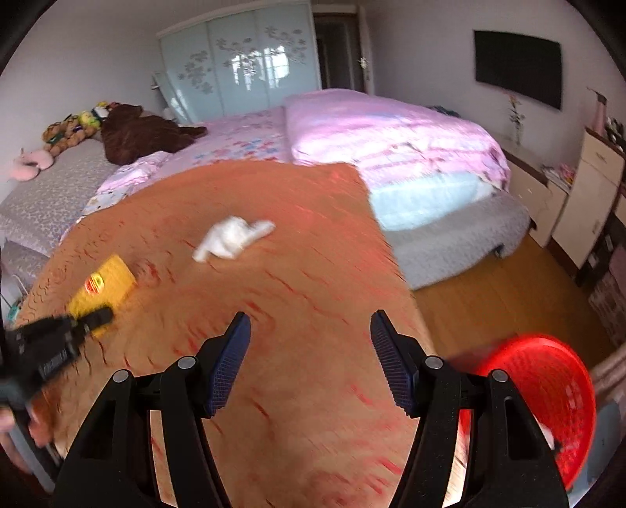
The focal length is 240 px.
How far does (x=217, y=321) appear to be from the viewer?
0.171 m

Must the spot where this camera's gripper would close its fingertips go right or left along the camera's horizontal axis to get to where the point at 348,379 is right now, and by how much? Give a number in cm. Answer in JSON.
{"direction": "right", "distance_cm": 2.1}

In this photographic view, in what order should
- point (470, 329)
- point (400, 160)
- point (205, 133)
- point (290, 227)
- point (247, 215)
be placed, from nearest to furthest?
point (290, 227)
point (247, 215)
point (400, 160)
point (470, 329)
point (205, 133)

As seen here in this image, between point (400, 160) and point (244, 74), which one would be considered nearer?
point (400, 160)

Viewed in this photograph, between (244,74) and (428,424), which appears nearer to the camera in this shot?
(428,424)

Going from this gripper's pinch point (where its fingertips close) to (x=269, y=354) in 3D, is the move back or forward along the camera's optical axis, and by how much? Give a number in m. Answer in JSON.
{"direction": "forward", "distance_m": 0.020}

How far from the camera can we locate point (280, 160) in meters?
0.777

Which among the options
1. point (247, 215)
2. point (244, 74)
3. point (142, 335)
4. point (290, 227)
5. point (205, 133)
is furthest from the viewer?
point (244, 74)

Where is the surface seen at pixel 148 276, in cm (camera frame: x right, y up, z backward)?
(-17.2, -2.0, -21.2)

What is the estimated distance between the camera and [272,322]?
0.552ft

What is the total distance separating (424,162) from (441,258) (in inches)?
13.40

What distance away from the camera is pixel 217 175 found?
1.304 feet

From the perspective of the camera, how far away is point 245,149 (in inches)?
37.45

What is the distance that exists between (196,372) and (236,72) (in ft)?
12.553

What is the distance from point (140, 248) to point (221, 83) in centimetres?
363.5

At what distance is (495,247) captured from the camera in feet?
2.948

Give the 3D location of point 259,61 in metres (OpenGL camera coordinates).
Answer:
(-0.727, 2.798, -2.532)

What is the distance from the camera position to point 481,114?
1471 millimetres

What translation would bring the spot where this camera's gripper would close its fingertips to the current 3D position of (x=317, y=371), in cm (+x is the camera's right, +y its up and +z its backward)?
(0.3, -3.5, -0.9)

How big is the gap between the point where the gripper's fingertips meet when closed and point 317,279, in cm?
6.8

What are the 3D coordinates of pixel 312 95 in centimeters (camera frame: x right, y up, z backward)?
(1.3, 118.7, -148.2)

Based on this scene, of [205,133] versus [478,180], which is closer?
[478,180]

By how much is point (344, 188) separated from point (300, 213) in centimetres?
8.0

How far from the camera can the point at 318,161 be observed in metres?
0.628

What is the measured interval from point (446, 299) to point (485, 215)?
1.211 feet

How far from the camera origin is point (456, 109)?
1770 millimetres

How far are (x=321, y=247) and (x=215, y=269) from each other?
10.1cm
